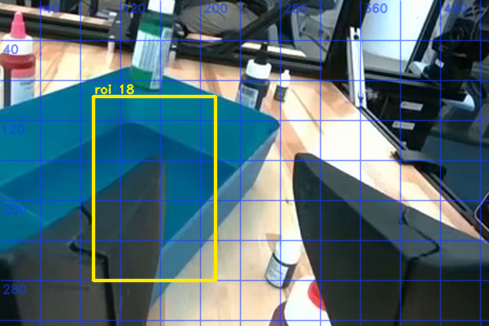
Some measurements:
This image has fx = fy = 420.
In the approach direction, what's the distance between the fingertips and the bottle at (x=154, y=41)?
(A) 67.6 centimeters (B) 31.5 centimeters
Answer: (B) 31.5 centimeters
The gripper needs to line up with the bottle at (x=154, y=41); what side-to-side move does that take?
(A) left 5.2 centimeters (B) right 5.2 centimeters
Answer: (A) left 5.2 centimeters
